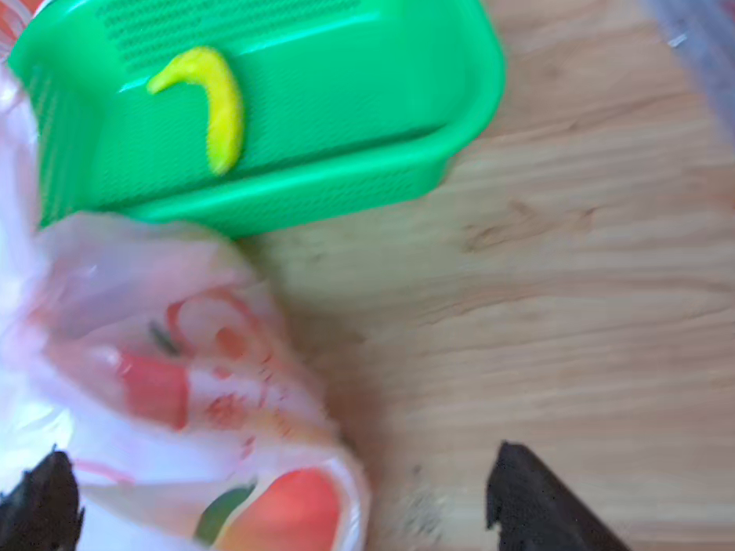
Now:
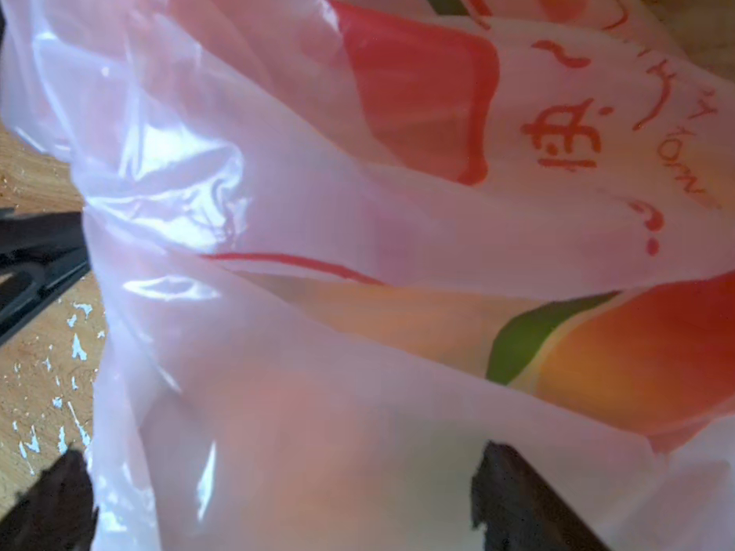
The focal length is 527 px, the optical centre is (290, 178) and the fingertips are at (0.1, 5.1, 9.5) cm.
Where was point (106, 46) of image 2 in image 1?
[12, 371]
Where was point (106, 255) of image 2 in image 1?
out of view
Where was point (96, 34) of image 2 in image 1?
[8, 366]
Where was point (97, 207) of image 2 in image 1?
out of view
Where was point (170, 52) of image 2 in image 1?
[39, 373]
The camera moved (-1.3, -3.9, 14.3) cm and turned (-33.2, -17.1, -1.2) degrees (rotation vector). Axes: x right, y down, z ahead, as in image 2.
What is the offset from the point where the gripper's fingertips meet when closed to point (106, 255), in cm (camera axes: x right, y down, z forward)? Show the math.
Same point in image 1: out of view, so can't triangulate
Estimated depth ~ 9.6 cm
Right of the camera = (x - centre x) * depth / focal length = (106 - 290) * 9.6 / 527 = -3.4 cm
Down from the camera = (y - centre y) * depth / focal length = (255 - 178) * 9.6 / 527 = 1.4 cm
From the fingertips = (right, down, depth) - fingertips = (-3.4, 1.4, 9.6) - (0.1, 5.1, 9.5) = (-3.5, -3.7, 0.1) cm
Is that point where the fingertips would close? no
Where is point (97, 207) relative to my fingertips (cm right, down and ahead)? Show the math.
Same point in image 1: out of view, so can't triangulate
Estimated depth ~ 9.4 cm
Right of the camera = (x - centre x) * depth / focal length = (97 - 290) * 9.4 / 527 = -3.4 cm
Down from the camera = (y - centre y) * depth / focal length = (207 - 178) * 9.4 / 527 = 0.5 cm
From the fingertips = (right, down, depth) - fingertips = (-3.4, 0.5, 9.4) - (0.1, 5.1, 9.5) = (-3.5, -4.6, -0.1) cm
Is that point where the fingertips would close? no
